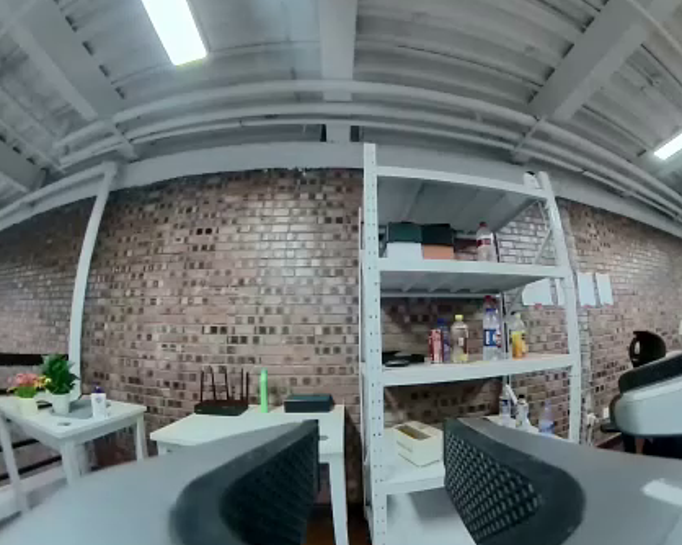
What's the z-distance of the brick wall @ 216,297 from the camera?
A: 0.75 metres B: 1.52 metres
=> B: 1.52 metres
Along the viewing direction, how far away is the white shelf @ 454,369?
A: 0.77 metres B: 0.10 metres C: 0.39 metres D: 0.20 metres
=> A: 0.77 metres
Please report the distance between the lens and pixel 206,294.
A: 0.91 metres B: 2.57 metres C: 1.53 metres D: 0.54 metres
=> C: 1.53 metres
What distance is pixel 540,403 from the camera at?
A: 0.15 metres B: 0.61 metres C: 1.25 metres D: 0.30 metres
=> C: 1.25 metres
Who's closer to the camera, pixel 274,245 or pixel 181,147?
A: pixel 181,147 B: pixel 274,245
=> B: pixel 274,245
